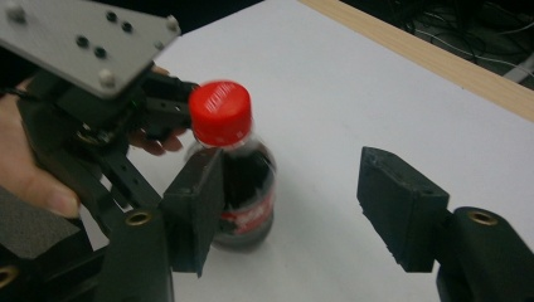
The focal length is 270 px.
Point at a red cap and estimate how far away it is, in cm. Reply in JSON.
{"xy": [221, 113], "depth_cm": 12.6}
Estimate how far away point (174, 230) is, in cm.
6.8
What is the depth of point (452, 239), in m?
0.06
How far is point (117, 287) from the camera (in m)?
0.05
